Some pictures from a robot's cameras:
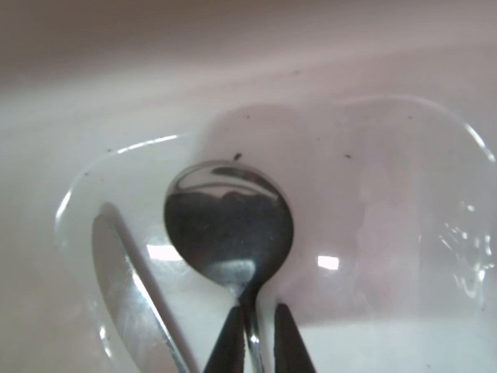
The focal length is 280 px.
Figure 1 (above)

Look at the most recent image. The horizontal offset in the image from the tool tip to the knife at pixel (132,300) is 4.3 cm to the left.
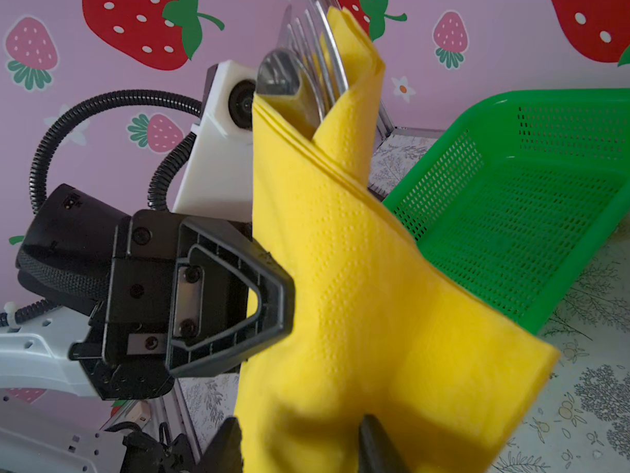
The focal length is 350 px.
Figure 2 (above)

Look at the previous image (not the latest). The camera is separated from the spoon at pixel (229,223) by 8.1 cm.
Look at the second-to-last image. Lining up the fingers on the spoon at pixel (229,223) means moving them 0.8 cm to the left and 3.7 cm up.
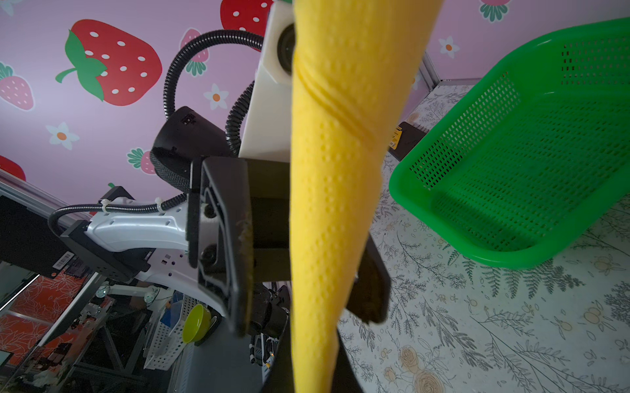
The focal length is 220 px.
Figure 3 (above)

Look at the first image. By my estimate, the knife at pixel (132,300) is 9.6 cm from the camera.
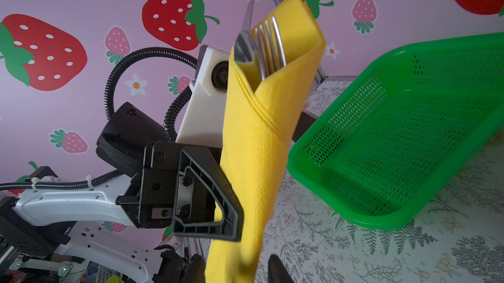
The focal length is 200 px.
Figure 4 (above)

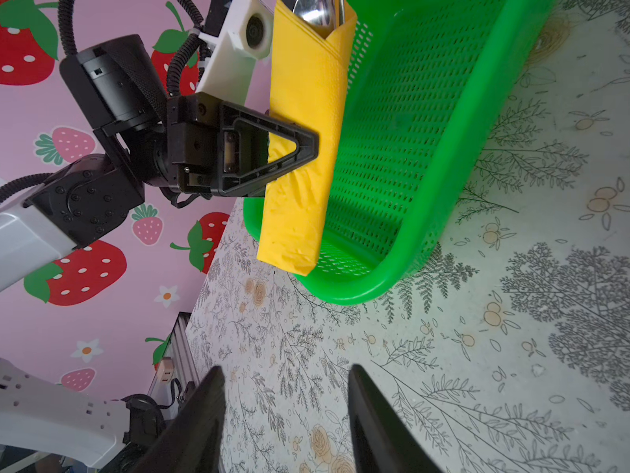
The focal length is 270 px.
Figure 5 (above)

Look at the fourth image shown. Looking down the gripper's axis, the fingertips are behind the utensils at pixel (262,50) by 4.3 cm.
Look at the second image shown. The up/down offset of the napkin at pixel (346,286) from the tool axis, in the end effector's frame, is 3.6 cm up.
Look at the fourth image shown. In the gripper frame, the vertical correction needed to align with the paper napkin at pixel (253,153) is 4.6 cm up.
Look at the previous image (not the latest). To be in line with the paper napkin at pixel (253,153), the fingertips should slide 0.9 cm to the right.
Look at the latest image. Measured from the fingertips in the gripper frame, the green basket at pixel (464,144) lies 11.4 cm to the right, 5.8 cm up and 10.8 cm forward.
